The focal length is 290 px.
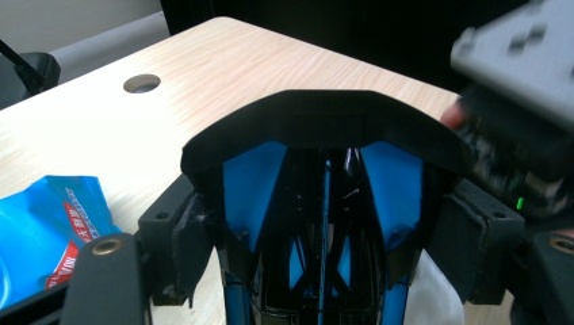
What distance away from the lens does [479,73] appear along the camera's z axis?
11.4 cm

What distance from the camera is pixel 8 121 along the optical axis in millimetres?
347

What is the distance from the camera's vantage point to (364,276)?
83mm

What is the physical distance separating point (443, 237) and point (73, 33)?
5.881 feet

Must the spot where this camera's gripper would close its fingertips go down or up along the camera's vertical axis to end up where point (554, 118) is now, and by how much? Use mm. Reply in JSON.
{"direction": "up", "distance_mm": 23}

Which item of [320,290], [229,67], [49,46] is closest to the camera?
[320,290]

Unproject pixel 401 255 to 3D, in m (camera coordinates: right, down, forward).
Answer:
(0.031, 0.025, 0.080)

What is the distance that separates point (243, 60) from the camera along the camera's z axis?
461 mm

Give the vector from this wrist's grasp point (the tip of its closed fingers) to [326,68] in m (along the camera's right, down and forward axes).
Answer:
(0.051, -0.154, 0.340)

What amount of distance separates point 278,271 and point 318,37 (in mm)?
912

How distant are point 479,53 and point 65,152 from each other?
377 mm

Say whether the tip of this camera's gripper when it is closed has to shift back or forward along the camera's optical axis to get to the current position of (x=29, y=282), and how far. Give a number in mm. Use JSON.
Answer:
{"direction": "forward", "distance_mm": 44}

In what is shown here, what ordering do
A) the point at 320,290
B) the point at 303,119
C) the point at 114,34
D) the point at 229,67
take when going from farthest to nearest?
1. the point at 114,34
2. the point at 229,67
3. the point at 320,290
4. the point at 303,119

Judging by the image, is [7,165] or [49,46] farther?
[49,46]

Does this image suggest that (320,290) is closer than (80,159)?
Yes

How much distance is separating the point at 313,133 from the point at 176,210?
1.42 inches

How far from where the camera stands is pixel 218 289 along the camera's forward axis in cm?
22.6

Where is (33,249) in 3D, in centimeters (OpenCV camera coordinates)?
(-14.5, 4.9, 16.6)

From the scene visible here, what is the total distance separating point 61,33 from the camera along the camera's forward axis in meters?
1.346

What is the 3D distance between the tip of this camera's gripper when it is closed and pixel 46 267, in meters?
0.160

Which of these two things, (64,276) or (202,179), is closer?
(202,179)

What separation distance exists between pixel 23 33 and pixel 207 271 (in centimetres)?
160.9

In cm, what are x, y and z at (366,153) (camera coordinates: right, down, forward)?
(1.9, -0.2, 7.0)

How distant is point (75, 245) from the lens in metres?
0.175

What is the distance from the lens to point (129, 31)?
149.6 cm

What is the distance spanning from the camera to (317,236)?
8.1 cm

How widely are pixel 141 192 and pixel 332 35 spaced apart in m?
0.753
